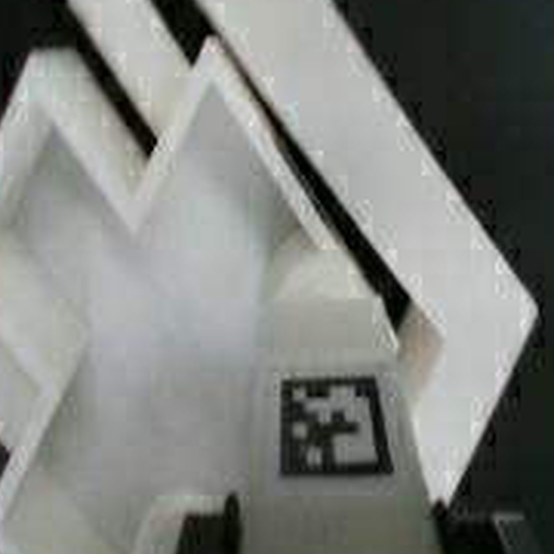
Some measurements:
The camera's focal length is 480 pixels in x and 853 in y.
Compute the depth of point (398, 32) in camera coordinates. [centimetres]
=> 15.3
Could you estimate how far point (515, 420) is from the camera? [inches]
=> 6.8
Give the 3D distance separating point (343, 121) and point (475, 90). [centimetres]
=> 5.6
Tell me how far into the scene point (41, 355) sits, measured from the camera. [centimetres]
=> 13.7
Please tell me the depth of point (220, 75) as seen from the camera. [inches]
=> 4.9
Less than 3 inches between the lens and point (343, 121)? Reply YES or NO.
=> NO
